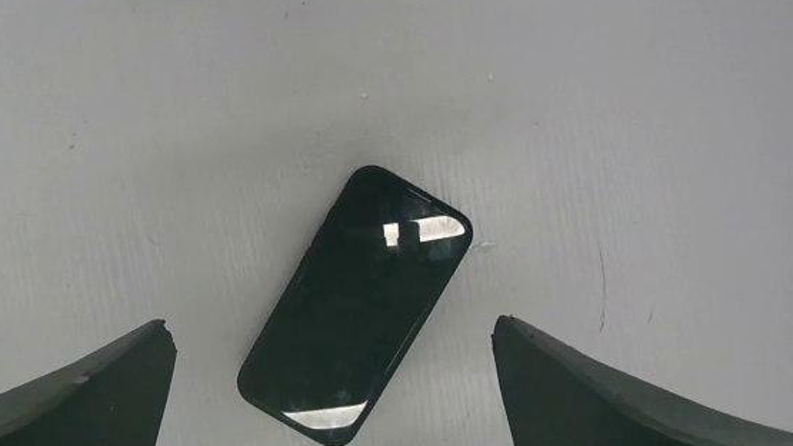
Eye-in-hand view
- true width of the phone (cm): 7.7
- length (the phone) (cm): 15.2
- depth of the phone (cm): 31.1
